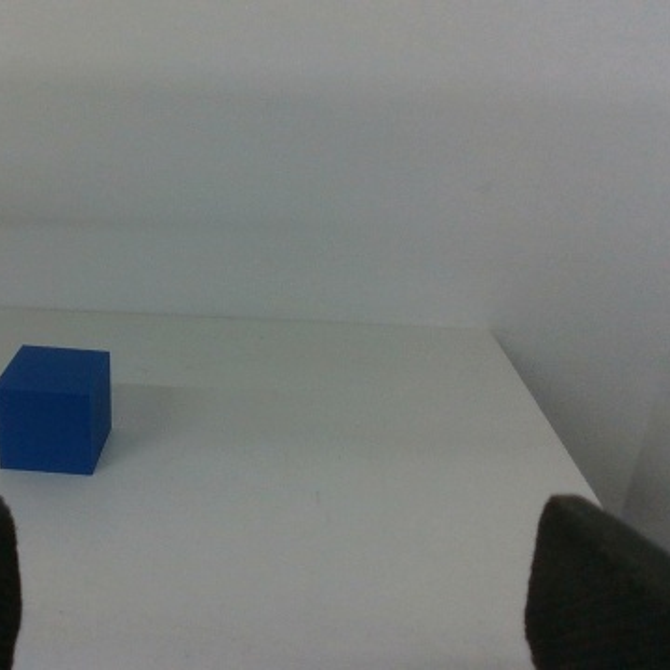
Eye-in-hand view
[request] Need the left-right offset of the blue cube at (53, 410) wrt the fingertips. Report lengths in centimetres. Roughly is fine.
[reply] 10 centimetres to the left
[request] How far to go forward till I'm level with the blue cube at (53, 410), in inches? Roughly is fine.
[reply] ~12 inches
